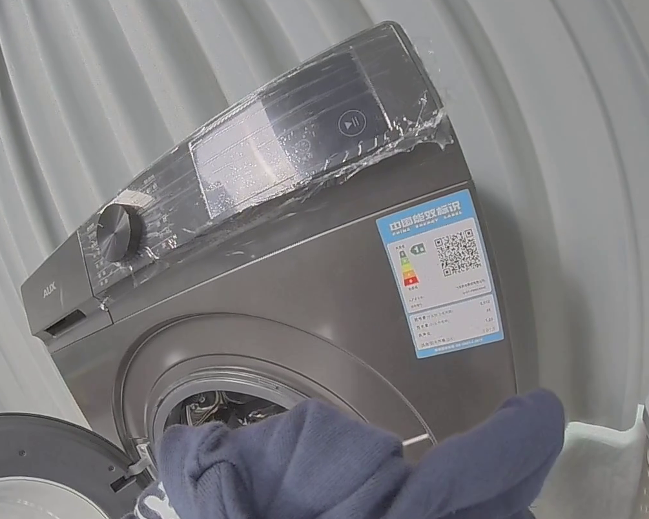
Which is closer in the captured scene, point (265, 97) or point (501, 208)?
point (265, 97)

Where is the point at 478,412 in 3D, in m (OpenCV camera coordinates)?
(0.130, 0.116, 0.249)

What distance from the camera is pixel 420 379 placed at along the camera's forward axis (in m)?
0.258

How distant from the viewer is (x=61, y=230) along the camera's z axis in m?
0.984

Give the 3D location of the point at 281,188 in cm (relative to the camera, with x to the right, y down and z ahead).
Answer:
(-3.0, -5.2, 24.7)

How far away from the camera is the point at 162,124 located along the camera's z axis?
2.874 feet

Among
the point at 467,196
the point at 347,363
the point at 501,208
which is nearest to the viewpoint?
the point at 467,196

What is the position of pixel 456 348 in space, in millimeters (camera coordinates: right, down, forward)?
(102, 63, 246)

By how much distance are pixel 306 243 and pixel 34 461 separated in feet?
1.445

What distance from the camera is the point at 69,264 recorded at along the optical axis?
0.341 metres

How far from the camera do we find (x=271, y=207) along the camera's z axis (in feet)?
0.845

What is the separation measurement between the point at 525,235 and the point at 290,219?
61.9cm

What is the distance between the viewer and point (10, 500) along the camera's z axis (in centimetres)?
23.2

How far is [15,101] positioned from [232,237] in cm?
141.9

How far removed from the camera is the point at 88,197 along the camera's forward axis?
919 mm

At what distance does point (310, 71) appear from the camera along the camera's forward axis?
9.47 inches

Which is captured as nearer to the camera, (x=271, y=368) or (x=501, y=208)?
(x=271, y=368)

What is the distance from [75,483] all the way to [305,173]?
0.476 metres

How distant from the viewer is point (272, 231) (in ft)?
0.866

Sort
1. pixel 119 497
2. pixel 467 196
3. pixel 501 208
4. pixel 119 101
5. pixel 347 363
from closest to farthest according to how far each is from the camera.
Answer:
pixel 467 196
pixel 347 363
pixel 119 497
pixel 501 208
pixel 119 101

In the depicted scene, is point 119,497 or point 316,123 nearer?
point 316,123

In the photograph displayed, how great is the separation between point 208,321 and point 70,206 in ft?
3.256

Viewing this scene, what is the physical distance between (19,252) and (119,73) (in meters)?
0.829
